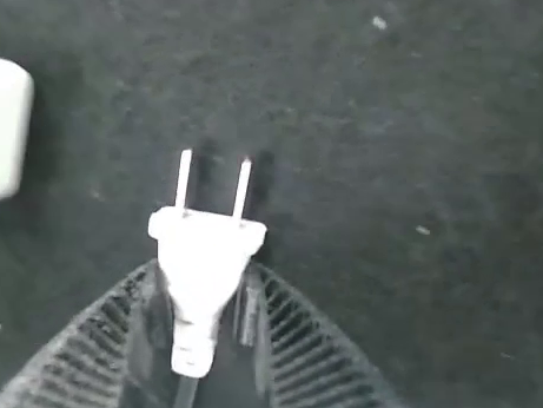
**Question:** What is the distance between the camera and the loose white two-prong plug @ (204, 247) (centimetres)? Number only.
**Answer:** 11.0

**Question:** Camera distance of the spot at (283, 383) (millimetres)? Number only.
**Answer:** 92

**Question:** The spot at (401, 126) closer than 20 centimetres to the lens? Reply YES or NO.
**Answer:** YES.

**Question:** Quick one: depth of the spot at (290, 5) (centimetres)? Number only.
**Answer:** 10.9

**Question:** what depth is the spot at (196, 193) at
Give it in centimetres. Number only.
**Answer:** 11.8

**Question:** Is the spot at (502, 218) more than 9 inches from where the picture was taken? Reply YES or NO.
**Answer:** NO.

